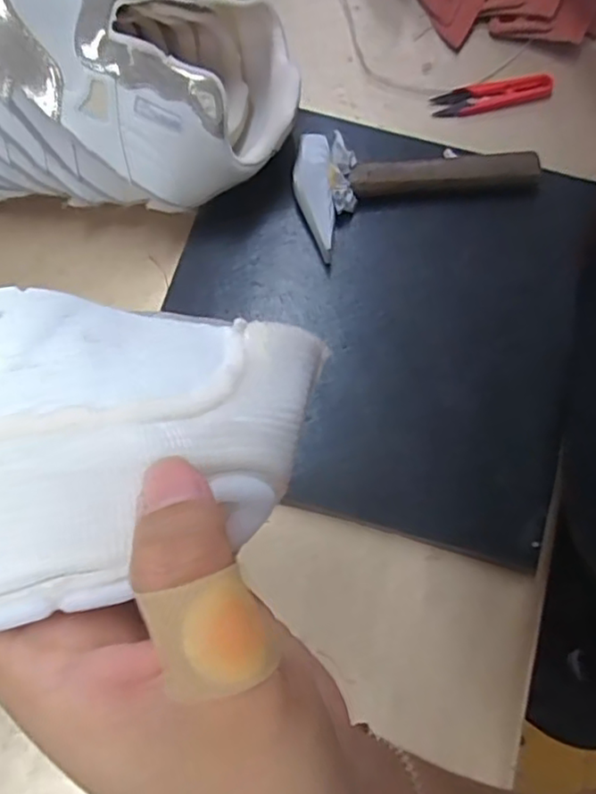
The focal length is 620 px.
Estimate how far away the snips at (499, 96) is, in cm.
52.9
